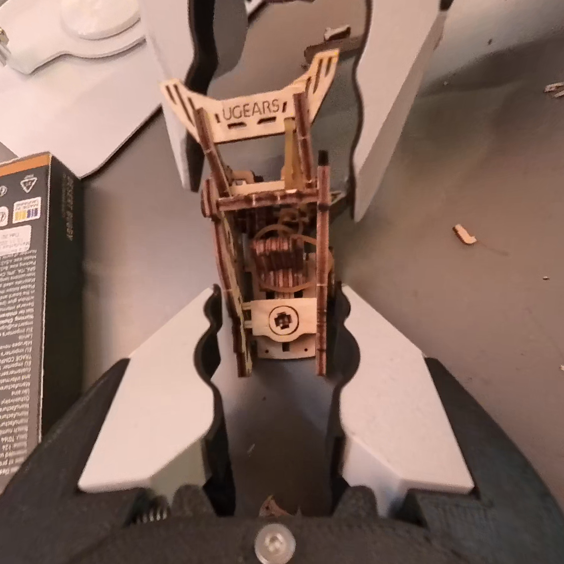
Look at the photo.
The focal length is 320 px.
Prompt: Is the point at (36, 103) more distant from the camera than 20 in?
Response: no

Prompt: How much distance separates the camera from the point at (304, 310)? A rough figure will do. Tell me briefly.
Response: The point at (304, 310) is at a depth of 0.13 m.

